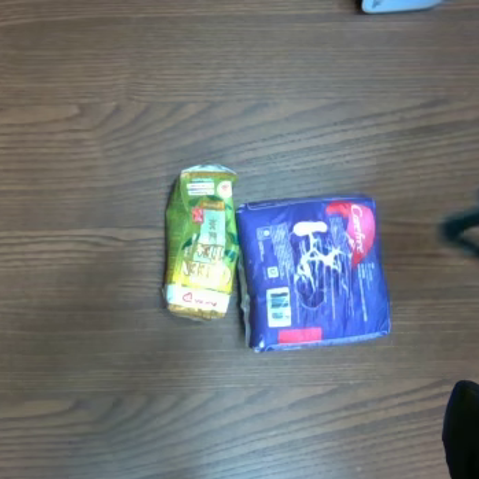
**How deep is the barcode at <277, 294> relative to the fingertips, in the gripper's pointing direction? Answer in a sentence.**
Measured along the approach axis, the fingertips are short of the barcode at <277, 294> by 9.9 inches.

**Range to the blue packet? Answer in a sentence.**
The blue packet lies at roughly 14.8 inches from the camera.

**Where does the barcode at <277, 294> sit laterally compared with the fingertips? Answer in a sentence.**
The left/right gap between the gripper fingers and the barcode at <277, 294> measures 2.6 inches to the right.

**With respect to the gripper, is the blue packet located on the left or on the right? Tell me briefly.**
The blue packet lies to the gripper's right.

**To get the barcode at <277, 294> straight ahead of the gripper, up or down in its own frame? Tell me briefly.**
Go down.

